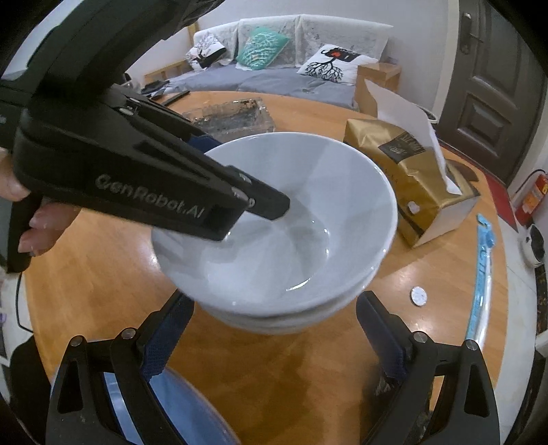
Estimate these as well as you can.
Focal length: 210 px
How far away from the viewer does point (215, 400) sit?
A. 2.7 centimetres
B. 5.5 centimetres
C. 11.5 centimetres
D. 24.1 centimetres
C
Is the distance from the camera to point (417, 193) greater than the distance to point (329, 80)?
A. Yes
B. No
B
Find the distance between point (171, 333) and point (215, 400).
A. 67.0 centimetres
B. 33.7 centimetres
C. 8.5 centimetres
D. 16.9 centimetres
C
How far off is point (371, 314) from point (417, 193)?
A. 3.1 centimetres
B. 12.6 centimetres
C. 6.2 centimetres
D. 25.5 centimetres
B
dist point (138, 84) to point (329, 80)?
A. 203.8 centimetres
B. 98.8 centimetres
B
